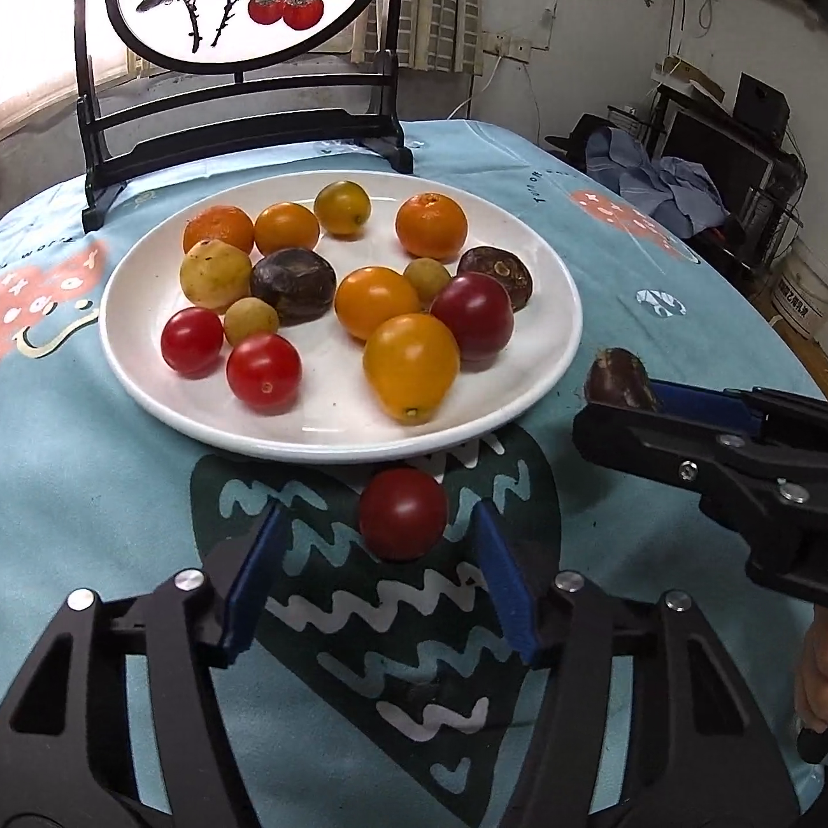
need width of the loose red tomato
1.1 inches

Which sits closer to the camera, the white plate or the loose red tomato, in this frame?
the loose red tomato

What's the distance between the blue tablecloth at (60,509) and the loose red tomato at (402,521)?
5.7 inches

